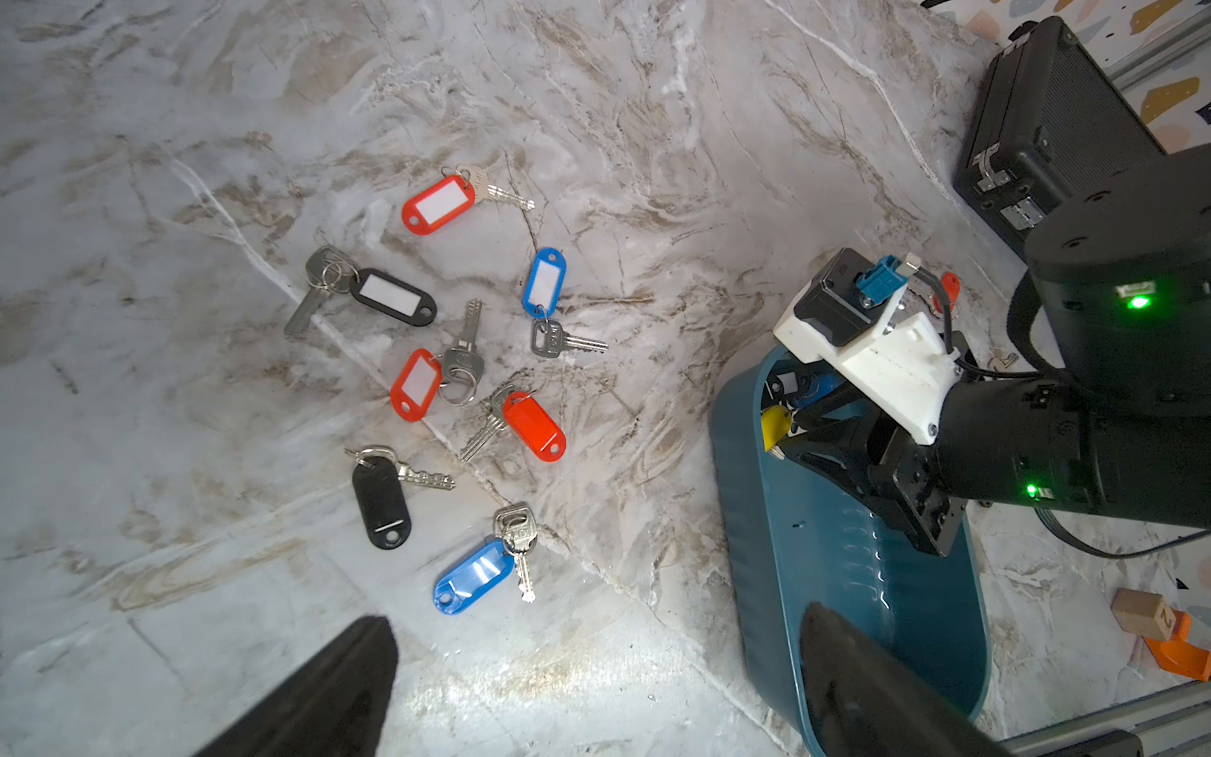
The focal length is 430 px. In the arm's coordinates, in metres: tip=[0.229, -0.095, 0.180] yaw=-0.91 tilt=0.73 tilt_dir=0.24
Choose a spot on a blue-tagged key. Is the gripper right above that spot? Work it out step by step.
Blue-tagged key: at (485, 569)
Going straight down, the gripper lands at: (499, 539)
Offset right in the picture: about -0.007 m
Offset up in the picture: about -0.016 m
Picture right, in the arm's axes = (cos(yaw), sin(yaw)) = (cos(-0.91), sin(-0.91)) = (0.614, -0.790)
Picture up, in the arm's axes = (-sin(yaw), cos(yaw)) = (0.790, 0.614)
Move = offset right * picture right + offset up * picture up = -0.007 * (0.614, -0.790) + (-0.016) * (0.790, 0.614) = (-0.017, -0.004) m
Goal = tip + move = (0.229, -0.095) + (-0.017, -0.004) = (0.212, -0.099) m
Length of the move = sqrt((-0.017)^2 + (-0.004)^2) = 0.017 m
Lined up (within 0.02 m)? 0.017 < 0.02, so yes
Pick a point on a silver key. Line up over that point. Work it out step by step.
Silver key: at (549, 337)
Going straight down, the gripper lands at: (499, 539)
Offset right in the picture: about 0.027 m
Offset up in the picture: about 0.117 m
Picture right, in the arm's axes = (cos(yaw), sin(yaw)) = (cos(-0.91), sin(-0.91)) = (0.614, -0.790)
Picture up, in the arm's axes = (-sin(yaw), cos(yaw)) = (0.790, 0.614)
Move = offset right * picture right + offset up * picture up = 0.027 * (0.614, -0.790) + 0.117 * (0.790, 0.614) = (0.109, 0.051) m
Goal = tip + move = (0.229, -0.095) + (0.109, 0.051) = (0.338, -0.044) m
Length of the move = sqrt(0.109^2 + 0.051^2) = 0.120 m
Lined up already (within 0.02 m)? 0.120 >= 0.02, so no
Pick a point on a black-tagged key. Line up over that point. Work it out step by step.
Black-tagged key: at (376, 474)
Going straight down, the gripper lands at: (499, 539)
Offset right in the picture: about -0.068 m
Offset up in the picture: about 0.035 m
Picture right, in the arm's axes = (cos(yaw), sin(yaw)) = (cos(-0.91), sin(-0.91)) = (0.614, -0.790)
Picture up, in the arm's axes = (-sin(yaw), cos(yaw)) = (0.790, 0.614)
Move = offset right * picture right + offset up * picture up = -0.068 * (0.614, -0.790) + 0.035 * (0.790, 0.614) = (-0.014, 0.075) m
Goal = tip + move = (0.229, -0.095) + (-0.014, 0.075) = (0.215, -0.020) m
Length of the move = sqrt((-0.014)^2 + 0.075^2) = 0.076 m
Lined up already (within 0.02 m)? 0.076 >= 0.02, so no
